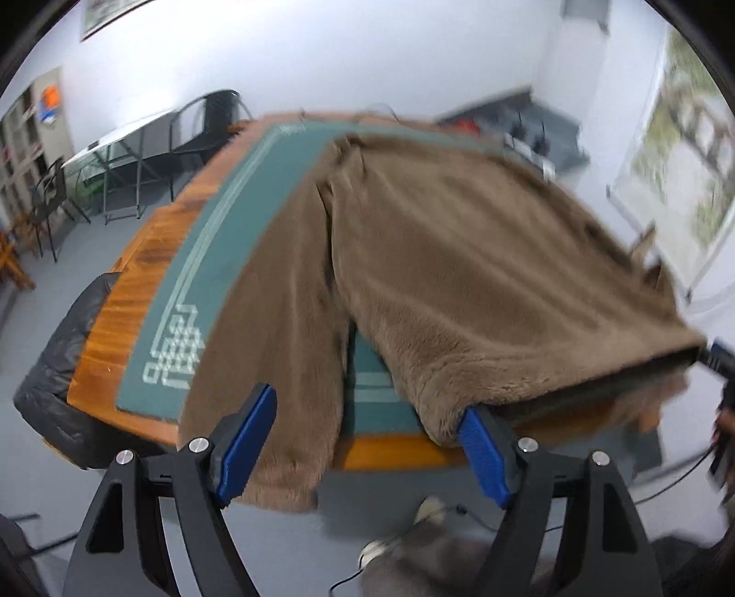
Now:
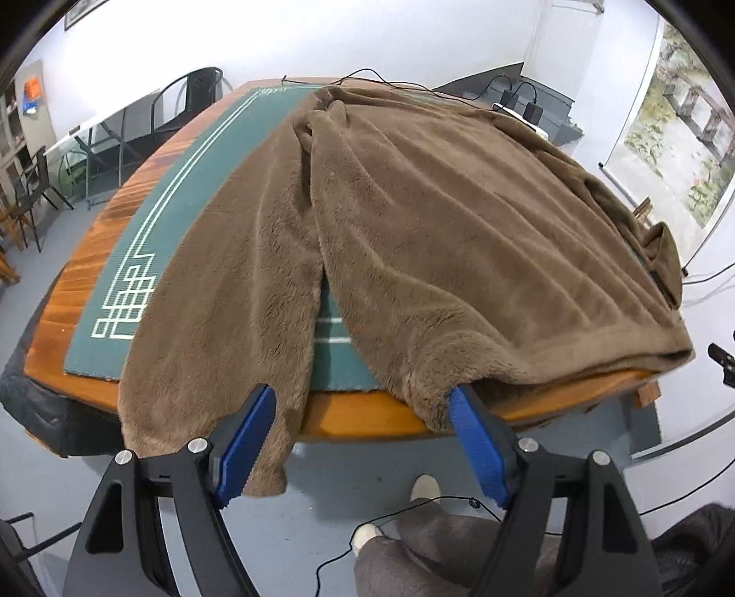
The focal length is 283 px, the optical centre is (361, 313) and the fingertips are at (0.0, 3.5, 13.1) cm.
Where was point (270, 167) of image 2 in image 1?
[300, 233]
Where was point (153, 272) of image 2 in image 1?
[197, 324]
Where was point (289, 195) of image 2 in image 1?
[317, 263]
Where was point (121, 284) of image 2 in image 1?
[166, 332]
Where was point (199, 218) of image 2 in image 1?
[238, 281]
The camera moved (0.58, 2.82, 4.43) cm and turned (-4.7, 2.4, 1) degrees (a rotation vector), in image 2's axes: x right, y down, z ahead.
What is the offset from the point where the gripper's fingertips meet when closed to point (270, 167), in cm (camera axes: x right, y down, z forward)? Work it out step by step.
In image 1: (300, 233)
Lens distortion: too large to triangulate
Depth by eye ≈ 22.2 cm
Right of the camera ≈ -8.3 cm
Down from the camera ≈ -13.2 cm
Offset = (right, down, depth) - fingertips = (-8.3, -13.2, 22.2) - (0.0, 3.5, 13.1) = (-8.3, -16.7, 9.1) cm
Between the fingers? no
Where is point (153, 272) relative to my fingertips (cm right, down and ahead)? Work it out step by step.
In image 1: (197, 324)
Lens distortion: too large to triangulate
Depth by eye ≈ 18.0 cm
Right of the camera ≈ -16.8 cm
Down from the camera ≈ -3.3 cm
Offset = (right, down, depth) - fingertips = (-16.8, -3.3, 18.0) - (0.0, 3.5, 13.1) = (-16.8, -6.8, 4.9) cm
Between the fingers? no
